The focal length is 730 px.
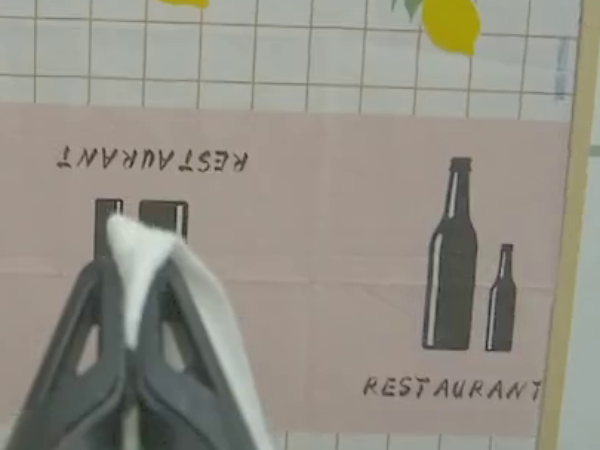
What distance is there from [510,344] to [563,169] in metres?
0.17

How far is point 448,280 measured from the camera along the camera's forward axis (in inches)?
28.95

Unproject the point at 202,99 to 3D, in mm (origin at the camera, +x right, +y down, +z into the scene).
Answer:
(-88, -114, 652)

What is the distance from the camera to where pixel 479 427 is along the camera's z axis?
759 millimetres

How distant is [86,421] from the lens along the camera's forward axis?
72 mm

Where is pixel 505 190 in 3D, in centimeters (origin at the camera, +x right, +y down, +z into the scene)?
(18.4, -3.3, 74.1)

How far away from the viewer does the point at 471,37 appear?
714mm

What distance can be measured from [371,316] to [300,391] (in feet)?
0.32

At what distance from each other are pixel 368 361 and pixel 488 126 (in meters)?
0.24

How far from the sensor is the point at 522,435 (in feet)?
2.53

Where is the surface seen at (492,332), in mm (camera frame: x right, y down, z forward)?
(176, 102, 753)

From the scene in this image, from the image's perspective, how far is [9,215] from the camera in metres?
0.61

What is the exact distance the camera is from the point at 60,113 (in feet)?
2.02

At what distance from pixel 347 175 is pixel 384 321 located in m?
0.14

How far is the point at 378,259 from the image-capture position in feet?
2.35

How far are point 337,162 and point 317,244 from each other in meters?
0.08

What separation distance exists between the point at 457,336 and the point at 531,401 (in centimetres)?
10.1

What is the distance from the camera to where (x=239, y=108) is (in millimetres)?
663
